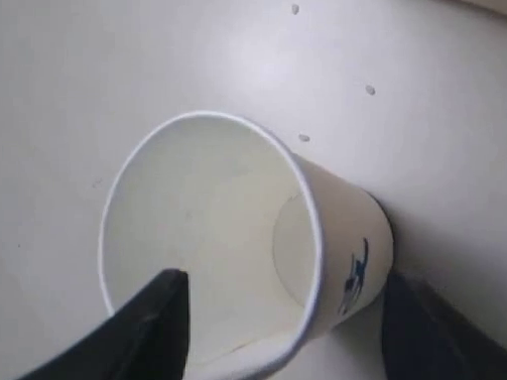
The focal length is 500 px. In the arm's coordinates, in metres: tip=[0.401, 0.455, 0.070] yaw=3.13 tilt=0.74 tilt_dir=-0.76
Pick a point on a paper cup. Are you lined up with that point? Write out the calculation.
Paper cup: at (284, 246)
Spot straight below the gripper: (332, 294)
Error right in the image ≈ -0.054 m
Error up in the image ≈ 0.011 m
Image right, in the arm's axes = (cos(yaw), sin(yaw)) = (cos(3.13), sin(3.13)) = (-1.000, 0.012)
Image up, in the arm's axes = (-sin(yaw), cos(yaw)) = (-0.012, -1.000)
Move = error right × image right + error up × image up = -0.054 × (-1.000, 0.012) + 0.011 × (-0.012, -1.000) = (0.054, -0.012) m
Target = tip + move = (0.401, 0.455) + (0.054, -0.012) = (0.455, 0.443) m
Length of the move = √(0.054² + (-0.012)²) = 0.055 m
Lined up (within 0.02 m)? 0.055 ≥ 0.02, so no
